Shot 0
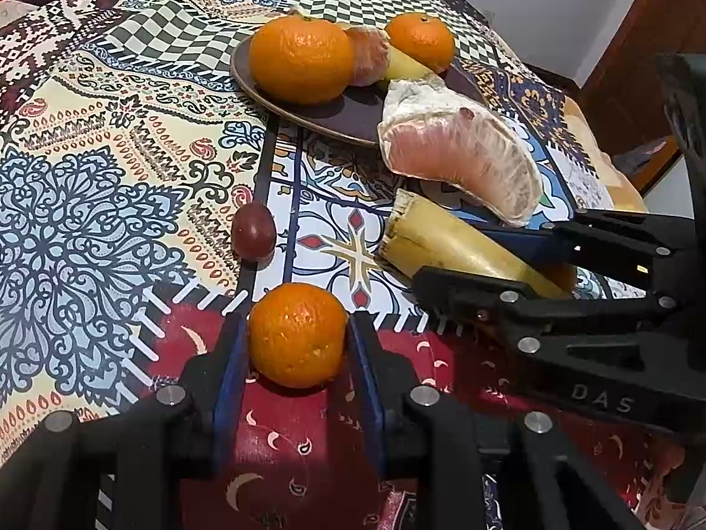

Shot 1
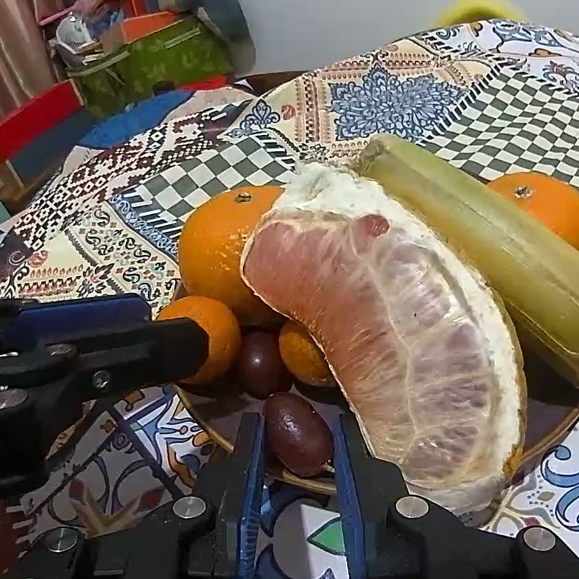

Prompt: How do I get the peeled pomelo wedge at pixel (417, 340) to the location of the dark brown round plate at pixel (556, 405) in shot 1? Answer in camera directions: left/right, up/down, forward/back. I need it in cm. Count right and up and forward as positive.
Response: [+5.5, -2.2, +1.3]

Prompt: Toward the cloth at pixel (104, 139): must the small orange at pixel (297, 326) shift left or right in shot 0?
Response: left

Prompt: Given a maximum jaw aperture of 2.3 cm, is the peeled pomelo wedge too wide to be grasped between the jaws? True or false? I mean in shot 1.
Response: true

